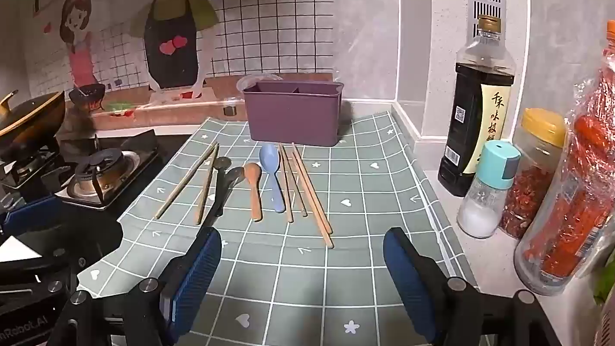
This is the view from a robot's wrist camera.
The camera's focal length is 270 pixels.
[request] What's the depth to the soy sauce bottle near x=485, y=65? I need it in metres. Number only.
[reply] 0.271
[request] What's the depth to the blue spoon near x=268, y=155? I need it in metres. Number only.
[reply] 0.447
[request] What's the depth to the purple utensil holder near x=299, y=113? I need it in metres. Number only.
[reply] 0.486
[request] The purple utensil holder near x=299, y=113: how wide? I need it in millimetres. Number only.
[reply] 181
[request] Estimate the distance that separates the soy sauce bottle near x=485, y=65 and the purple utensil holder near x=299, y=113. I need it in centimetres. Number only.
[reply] 32.5
